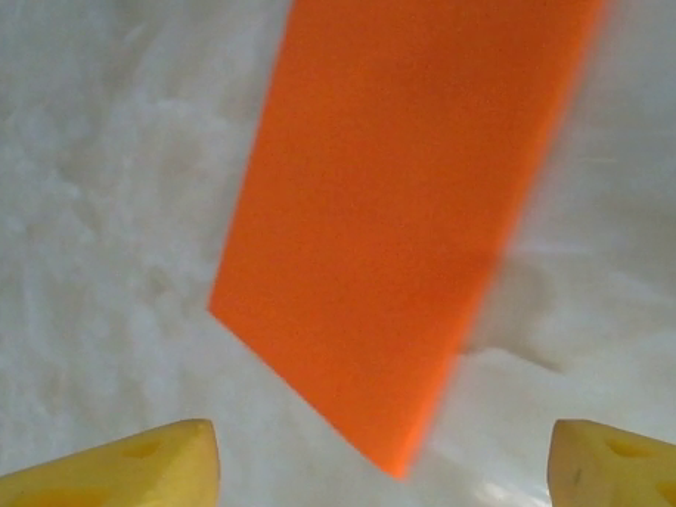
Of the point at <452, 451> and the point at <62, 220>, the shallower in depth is the point at <452, 451>.
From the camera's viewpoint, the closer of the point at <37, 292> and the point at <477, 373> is the point at <477, 373>.
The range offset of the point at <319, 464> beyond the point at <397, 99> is 3 centimetres.
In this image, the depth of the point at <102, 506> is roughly 7 centimetres.
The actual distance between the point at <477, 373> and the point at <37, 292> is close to 26 centimetres.
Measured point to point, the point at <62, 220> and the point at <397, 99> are 21 centimetres apart.
